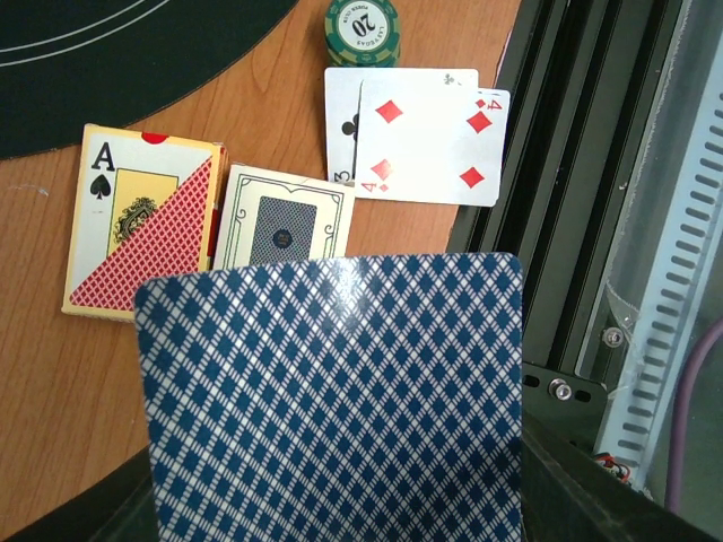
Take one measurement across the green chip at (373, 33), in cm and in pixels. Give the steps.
Real span: about 3.9 cm
Edge pixels: (325, 33), (400, 33)
Span in the image = 400 - 325 = 75 px
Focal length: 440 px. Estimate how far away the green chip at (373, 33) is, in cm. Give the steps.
Depth = focal length * real span / span in the image = 440 * 3.9 / 75 = 22.9 cm
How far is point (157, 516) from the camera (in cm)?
6.1
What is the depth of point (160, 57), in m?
0.231
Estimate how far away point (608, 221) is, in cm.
27.2
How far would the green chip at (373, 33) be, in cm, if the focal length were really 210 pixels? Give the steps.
Depth = focal length * real span / span in the image = 210 * 3.9 / 75 = 10.9 cm
